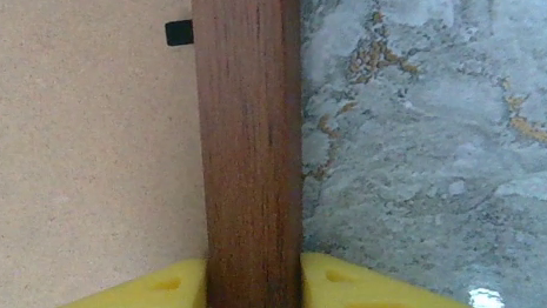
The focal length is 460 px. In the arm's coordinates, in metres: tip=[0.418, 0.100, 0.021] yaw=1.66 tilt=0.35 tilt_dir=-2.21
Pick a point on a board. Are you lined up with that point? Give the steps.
Board: at (22, 58)
Spot straight below the gripper: (253, 277)
Offset right in the picture ≈ -0.051 m
Offset up in the picture ≈ 0.044 m
Picture right, in the arm's axes = (cos(yaw), sin(yaw)) = (cos(1.66), sin(1.66)) = (-0.089, 0.996)
Picture up, in the arm's axes = (-sin(yaw), cos(yaw)) = (-0.996, -0.089)
Move = offset right × picture right + offset up × picture up = -0.051 × (-0.089, 0.996) + 0.044 × (-0.996, -0.089) = (-0.039, -0.055) m
Target = tip + move = (0.418, 0.100) + (-0.039, -0.055) = (0.379, 0.045) m
Length of the move = √((-0.039)² + (-0.055)²) = 0.067 m
Lined up (within 0.02 m)? 0.067 ≥ 0.02, so no
